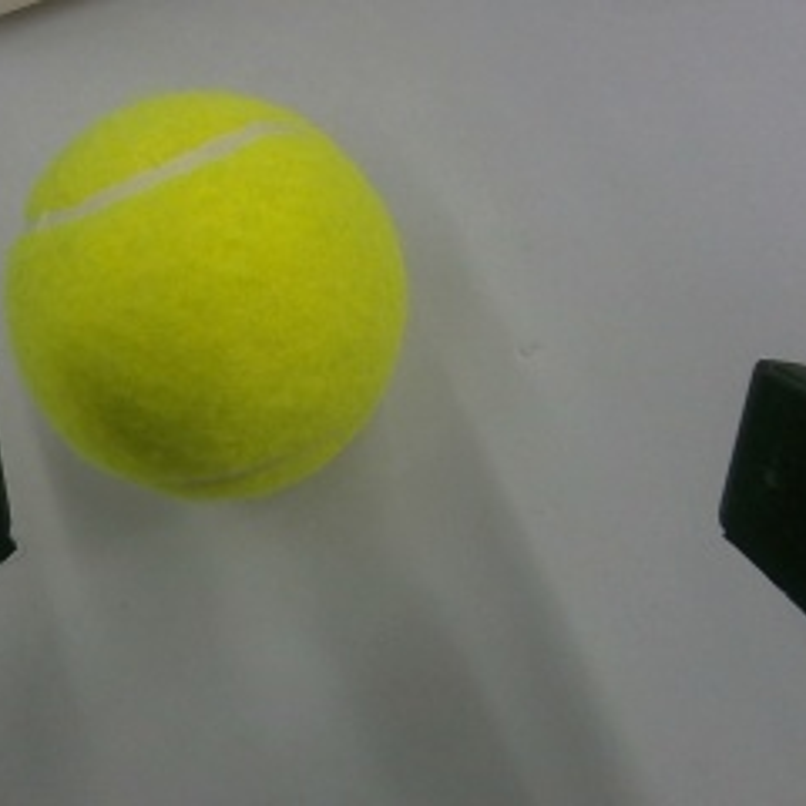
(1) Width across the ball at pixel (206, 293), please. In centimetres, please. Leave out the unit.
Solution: 5.8
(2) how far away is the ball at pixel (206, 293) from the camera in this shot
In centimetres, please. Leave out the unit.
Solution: 9.5
